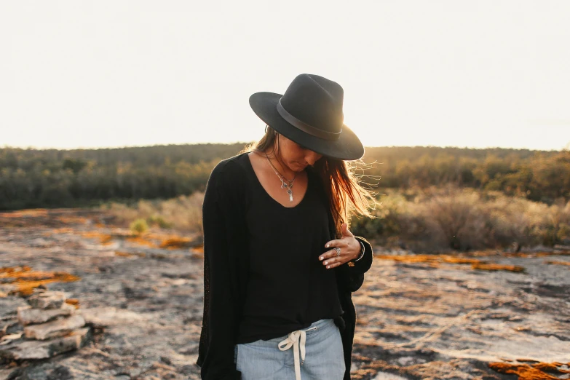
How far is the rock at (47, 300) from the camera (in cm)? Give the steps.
Opposite edges: (27, 300), (65, 300)
Physical size ~ 34.3 cm
Apparent size = 65 - 27 = 38 px
Focal length ~ 410 px
Distance from the camera = focal length * physical size / apparent size = 410 * 34.3 / 38 = 370.1 cm
